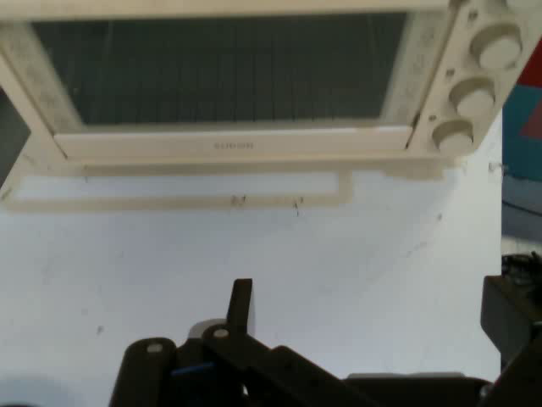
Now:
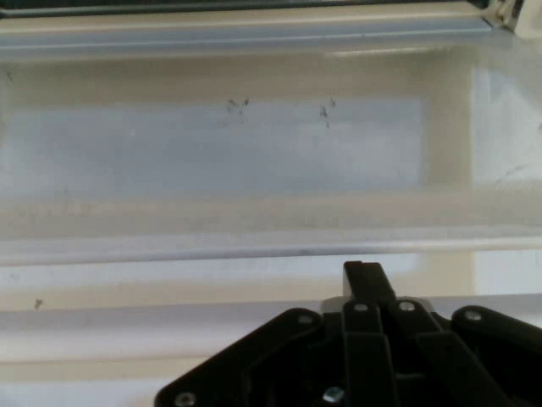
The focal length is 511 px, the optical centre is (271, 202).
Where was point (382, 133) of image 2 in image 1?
[335, 213]
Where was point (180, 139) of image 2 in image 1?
[199, 216]
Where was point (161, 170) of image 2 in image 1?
[185, 236]
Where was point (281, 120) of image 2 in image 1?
[267, 204]
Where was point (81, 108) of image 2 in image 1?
[133, 196]
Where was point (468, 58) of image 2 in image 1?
[392, 165]
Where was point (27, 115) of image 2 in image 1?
[96, 200]
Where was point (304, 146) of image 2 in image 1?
[282, 221]
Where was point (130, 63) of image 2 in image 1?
[167, 166]
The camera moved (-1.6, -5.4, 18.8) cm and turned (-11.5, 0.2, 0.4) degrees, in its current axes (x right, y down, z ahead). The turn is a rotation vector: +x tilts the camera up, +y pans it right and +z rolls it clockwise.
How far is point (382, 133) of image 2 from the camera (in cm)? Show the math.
Same point in image 1: (335, 213)
Lens distortion: small
Without the rotation = (335, 213) rotated by (11.5, -0.2, -0.4) degrees = (334, 109)
Shift in x = 334 − 382 = -48 px
Pixels from centre = 334 − 271 = 63 px
Depth = (focal length × move right − pixels from centre × move ahead) ÷ shift = (511 × (-1.6) − 63 × 18.8) ÷ (-48) = (-817.6 − 1184.4) ÷ (-48) = -2002 ÷ (-48) = 41.7 cm
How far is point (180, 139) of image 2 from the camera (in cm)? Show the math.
Same point in image 1: (199, 216)
Lens distortion: small
Without the rotation = (199, 216) rotated by (11.5, -0.2, -0.4) degrees = (196, 113)
Shift in y = 113 − 139 = -26 px
Pixels from centre = 113 − 202 = -89 px
Depth = (focal length × move down − pixels from centre × move ahead) ÷ shift = (511 × (-5.4) − (-89) × 18.8) ÷ (-26) = (-2759.4 − (-1673.2)) ÷ (-26) = -1086.2 ÷ (-26) = 41.8 cm
